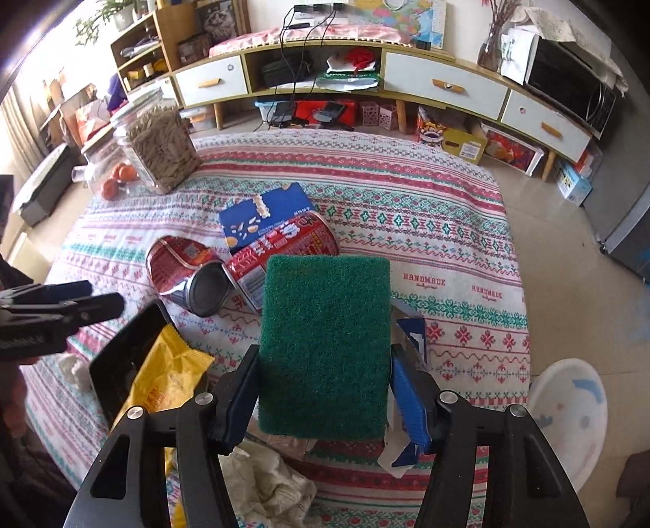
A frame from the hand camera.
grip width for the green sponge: 0.06 m
